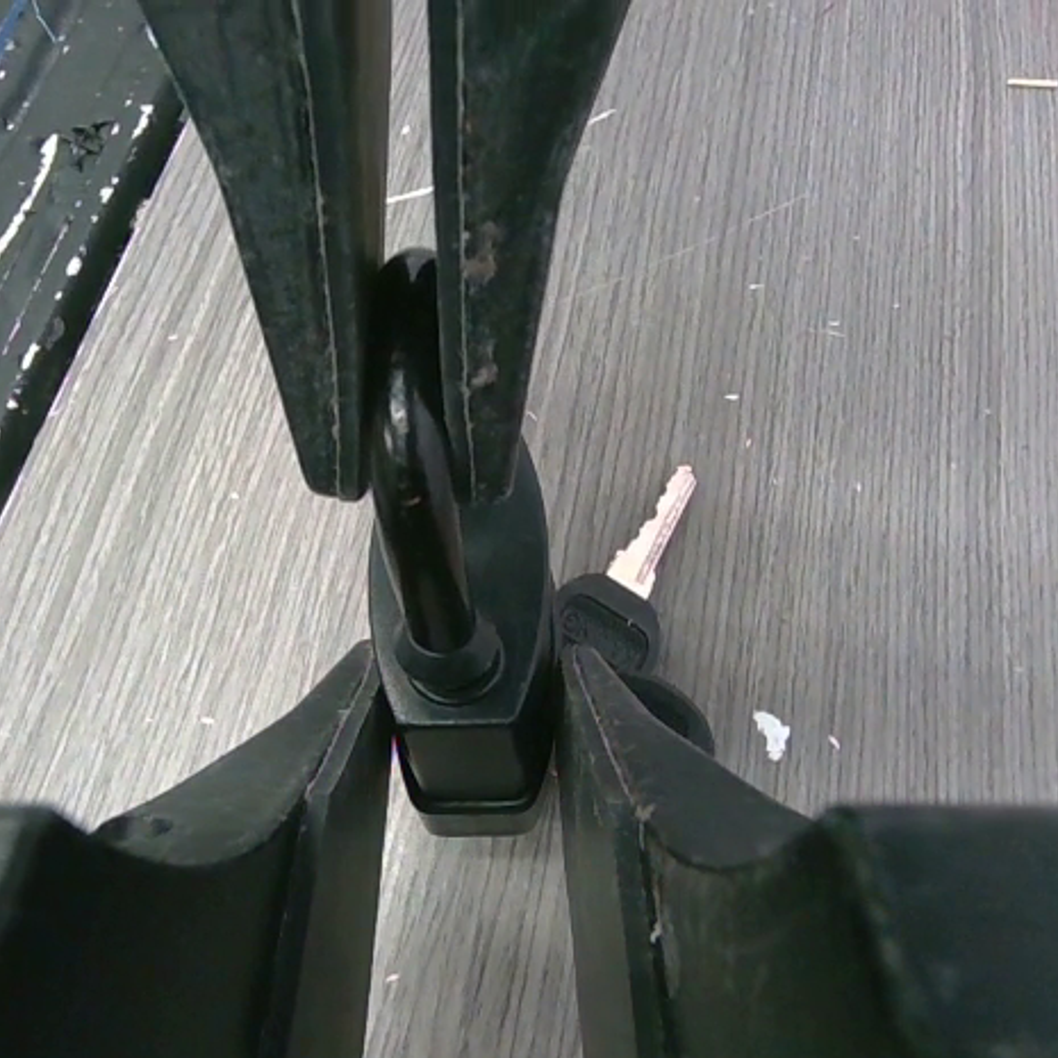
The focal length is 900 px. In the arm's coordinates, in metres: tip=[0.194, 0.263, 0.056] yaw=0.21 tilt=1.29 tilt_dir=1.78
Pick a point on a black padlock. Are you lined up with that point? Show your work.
Black padlock: pixel (456, 683)
Spot straight below the gripper: (475, 663)
Gap right in the image ≈ -0.001 m
Gap up in the image ≈ -0.014 m
Image right, in the arm's axes = (cos(yaw), sin(yaw)) = (cos(0.21), sin(0.21)) = (0.978, 0.208)
Image up, in the arm's axes = (-sin(yaw), cos(yaw)) = (-0.208, 0.978)
Move = gap right × image right + gap up × image up = -0.001 × (0.978, 0.208) + (-0.014) × (-0.208, 0.978) = (0.002, -0.014) m
New position = tip + move = (0.194, 0.263) + (0.002, -0.014) = (0.196, 0.249) m
Length of the move = √(0.002² + (-0.014)²) = 0.014 m
Lined up (within 0.02 m)? 0.014 < 0.02, so yes
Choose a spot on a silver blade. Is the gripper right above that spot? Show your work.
Silver blade: pixel (654, 529)
Spot straight below the gripper: (475, 663)
Gap right in the image ≈ 0.039 m
Gap up in the image ≈ 0.046 m
Image right, in the arm's axes = (cos(yaw), sin(yaw)) = (cos(0.21), sin(0.21)) = (0.978, 0.208)
Image up, in the arm's axes = (-sin(yaw), cos(yaw)) = (-0.208, 0.978)
Move = gap right × image right + gap up × image up = 0.039 × (0.978, 0.208) + 0.046 × (-0.208, 0.978) = (0.029, 0.053) m
New position = tip + move = (0.194, 0.263) + (0.029, 0.053) = (0.223, 0.316) m
Length of the move = √(0.029² + 0.053²) = 0.060 m
Lined up (within 0.02 m)? 0.060 ≥ 0.02, so no
